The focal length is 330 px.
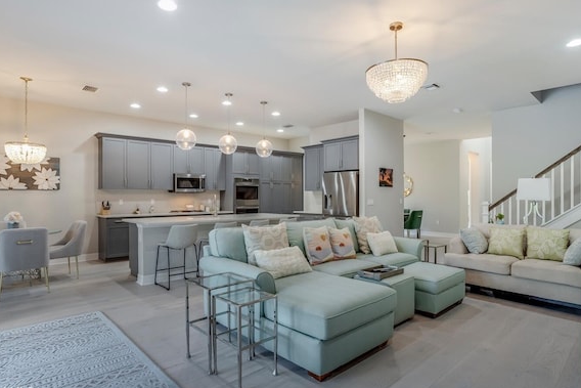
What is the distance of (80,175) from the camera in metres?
6.35

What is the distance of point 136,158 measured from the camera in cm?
674

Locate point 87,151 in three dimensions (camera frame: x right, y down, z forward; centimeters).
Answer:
(-397, -84, 642)

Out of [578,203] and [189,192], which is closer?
[578,203]

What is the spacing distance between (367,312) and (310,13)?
8.40ft

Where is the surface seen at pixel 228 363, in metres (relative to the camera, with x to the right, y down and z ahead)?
(-0.47, 1.28, 2.52)

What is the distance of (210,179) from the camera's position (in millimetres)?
7844

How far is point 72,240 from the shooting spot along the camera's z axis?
15.9 ft

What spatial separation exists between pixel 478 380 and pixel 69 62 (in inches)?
206

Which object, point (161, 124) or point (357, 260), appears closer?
point (357, 260)

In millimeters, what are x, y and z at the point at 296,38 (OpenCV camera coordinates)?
(58, -1612, 3366)

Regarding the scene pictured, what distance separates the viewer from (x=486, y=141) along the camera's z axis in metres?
11.1

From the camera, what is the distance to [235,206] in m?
7.96

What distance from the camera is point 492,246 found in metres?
4.39

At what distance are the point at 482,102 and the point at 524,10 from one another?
3288mm

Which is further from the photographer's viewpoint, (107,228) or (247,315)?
(107,228)

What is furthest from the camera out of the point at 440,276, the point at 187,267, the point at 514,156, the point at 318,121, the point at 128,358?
the point at 318,121

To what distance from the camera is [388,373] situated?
2369mm

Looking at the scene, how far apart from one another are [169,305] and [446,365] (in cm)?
288

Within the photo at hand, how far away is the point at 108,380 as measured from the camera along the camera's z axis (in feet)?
7.54

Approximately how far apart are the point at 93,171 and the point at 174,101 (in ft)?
7.53

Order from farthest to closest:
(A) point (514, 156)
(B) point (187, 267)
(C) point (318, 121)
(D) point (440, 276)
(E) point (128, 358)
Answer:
(C) point (318, 121) → (A) point (514, 156) → (B) point (187, 267) → (D) point (440, 276) → (E) point (128, 358)

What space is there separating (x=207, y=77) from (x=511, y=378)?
4.54 metres
